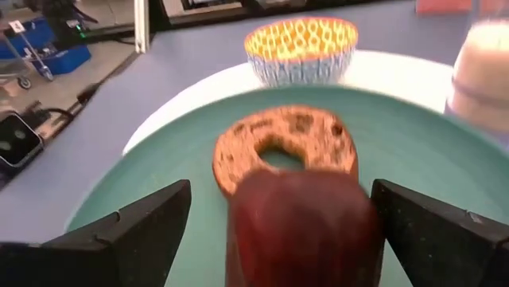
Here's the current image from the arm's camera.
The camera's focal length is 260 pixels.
Could you work out how far sideways the hand must move to line up with the green plate at (197, 227)? Use a full sentence. Measured sideways from the fingers, the position of the green plate at (197, 227) is 4.9 centimetres left.
Where is the green plate at (197, 227) vertically relative to where my hand is pointing, in the wrist camera image? Use a full sentence. Seen from the wrist camera, the green plate at (197, 227) sits off the gripper axis vertically, at 5.3 centimetres down.
The fruit at (302, 227) closer than 1 centimetre to the fingertips? no
